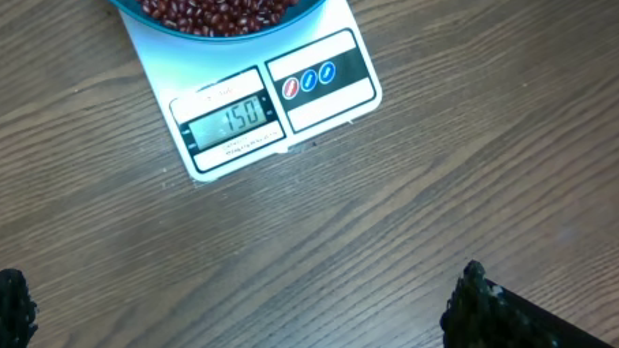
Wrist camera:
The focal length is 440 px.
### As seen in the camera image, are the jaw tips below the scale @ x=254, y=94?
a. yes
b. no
a

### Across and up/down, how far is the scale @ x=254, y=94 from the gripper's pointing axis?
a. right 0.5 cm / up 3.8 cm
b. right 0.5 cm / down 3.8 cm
b

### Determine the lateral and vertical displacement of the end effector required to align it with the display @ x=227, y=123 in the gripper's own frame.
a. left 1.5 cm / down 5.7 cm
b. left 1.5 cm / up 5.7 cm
a

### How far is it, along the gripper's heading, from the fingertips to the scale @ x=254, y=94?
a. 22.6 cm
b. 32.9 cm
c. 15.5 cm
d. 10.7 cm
a

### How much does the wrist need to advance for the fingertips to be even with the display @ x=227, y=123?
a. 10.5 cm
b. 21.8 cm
b

